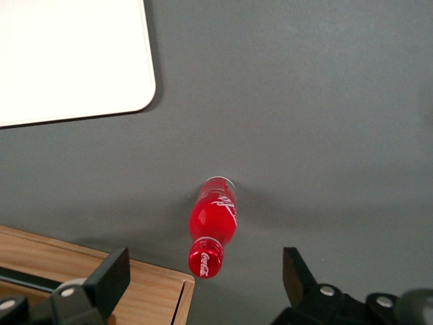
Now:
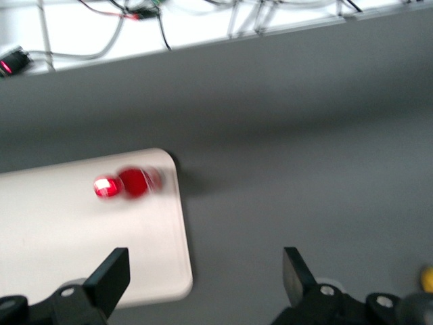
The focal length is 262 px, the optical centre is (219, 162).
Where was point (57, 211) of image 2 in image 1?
out of view
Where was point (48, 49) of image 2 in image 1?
out of view
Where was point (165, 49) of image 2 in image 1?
out of view
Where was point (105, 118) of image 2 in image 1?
out of view
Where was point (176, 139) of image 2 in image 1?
out of view
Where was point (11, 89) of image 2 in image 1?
out of view
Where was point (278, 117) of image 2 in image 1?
out of view
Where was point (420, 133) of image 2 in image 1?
out of view
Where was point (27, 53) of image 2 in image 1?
out of view
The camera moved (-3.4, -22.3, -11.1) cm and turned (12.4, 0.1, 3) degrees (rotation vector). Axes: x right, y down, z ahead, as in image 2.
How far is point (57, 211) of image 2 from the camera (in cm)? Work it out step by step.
Match in image 1: out of view, so can't triangulate
Depth ≈ 48.7 cm
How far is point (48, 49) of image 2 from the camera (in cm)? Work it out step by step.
Match in image 1: out of view, so can't triangulate
Depth ≈ 50.4 cm
